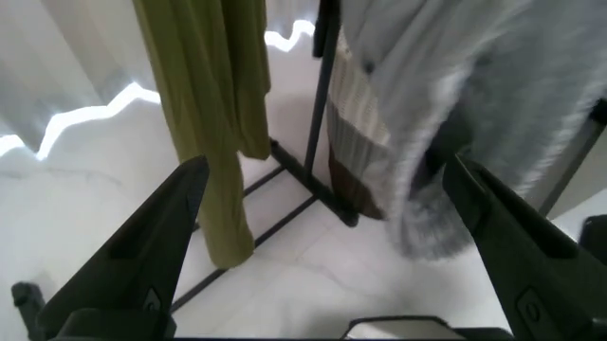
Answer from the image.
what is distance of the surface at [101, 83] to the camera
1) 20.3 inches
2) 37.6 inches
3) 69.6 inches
2)
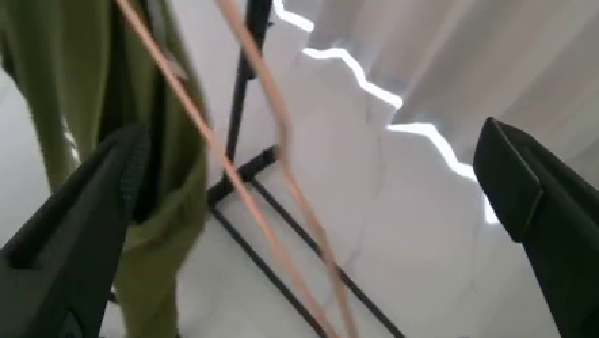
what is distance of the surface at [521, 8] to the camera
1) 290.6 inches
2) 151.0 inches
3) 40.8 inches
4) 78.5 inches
3)
